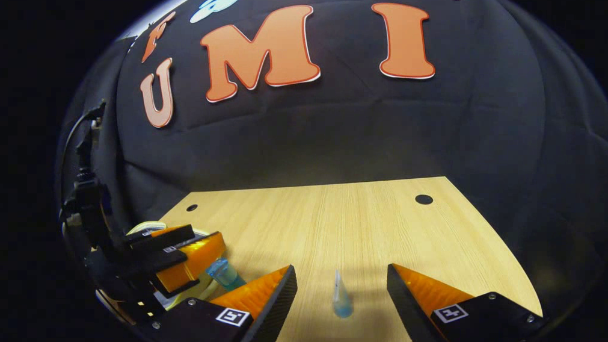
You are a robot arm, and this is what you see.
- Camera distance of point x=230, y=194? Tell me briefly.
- Estimated at 719 mm.
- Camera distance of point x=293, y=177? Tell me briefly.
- Estimated at 640 mm.
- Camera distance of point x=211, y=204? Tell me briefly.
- Estimated at 674 mm.
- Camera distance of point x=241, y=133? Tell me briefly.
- Estimated at 576 mm.
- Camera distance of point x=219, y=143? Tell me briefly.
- Estimated at 607 mm.
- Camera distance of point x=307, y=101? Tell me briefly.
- Estimated at 491 mm.
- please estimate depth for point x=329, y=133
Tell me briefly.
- I'd estimate 532 mm.
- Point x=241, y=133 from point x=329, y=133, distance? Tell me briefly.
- They're about 273 mm apart.
